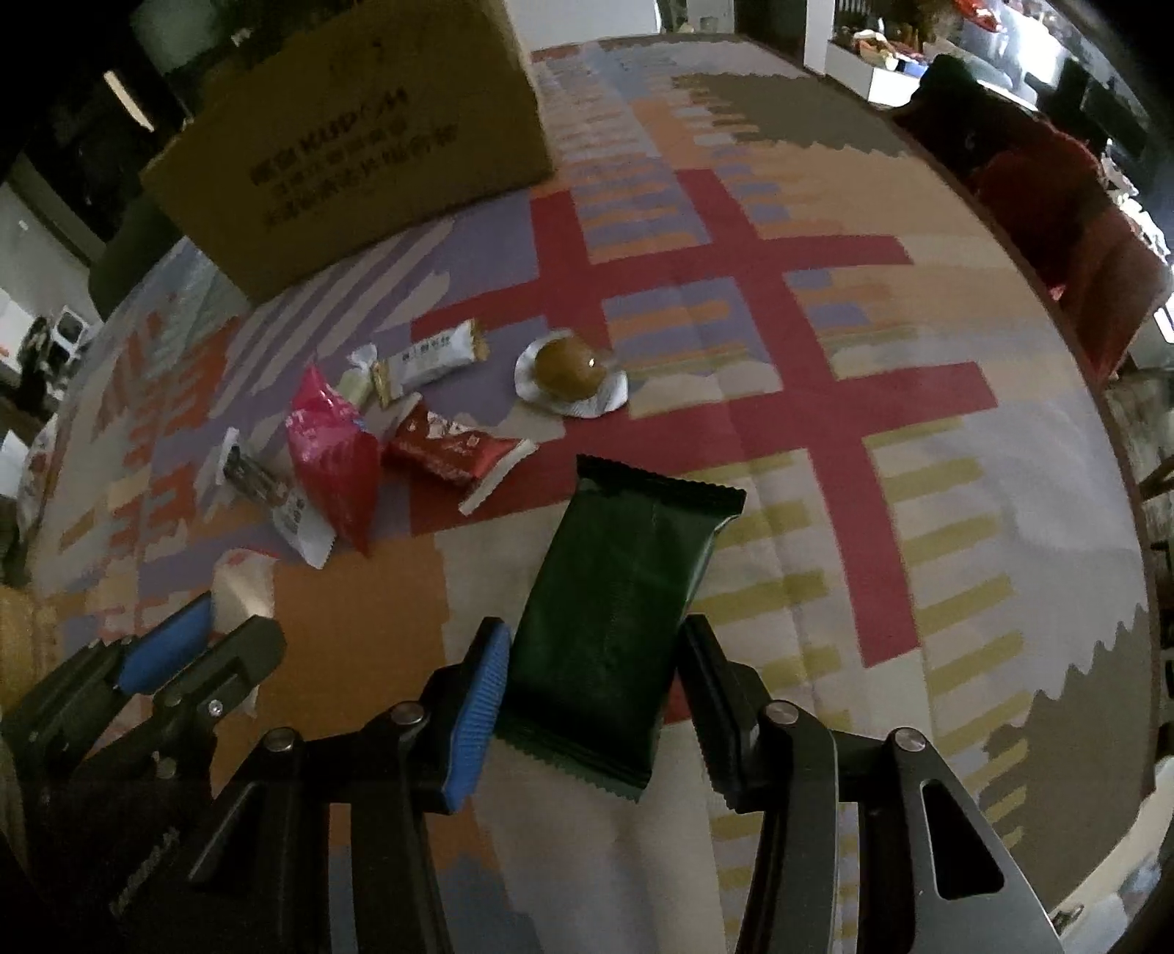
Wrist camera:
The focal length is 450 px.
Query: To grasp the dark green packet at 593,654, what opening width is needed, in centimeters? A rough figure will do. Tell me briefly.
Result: The dark green packet at 593,654 measures 4 cm across.
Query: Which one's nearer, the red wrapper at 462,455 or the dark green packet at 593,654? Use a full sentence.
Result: In the comparison between the red wrapper at 462,455 and the dark green packet at 593,654, the closer to the camera is the dark green packet.
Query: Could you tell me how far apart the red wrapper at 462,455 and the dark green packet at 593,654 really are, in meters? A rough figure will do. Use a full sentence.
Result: The distance separating the red wrapper at 462,455 and the dark green packet at 593,654 is roughly 0.08 m.
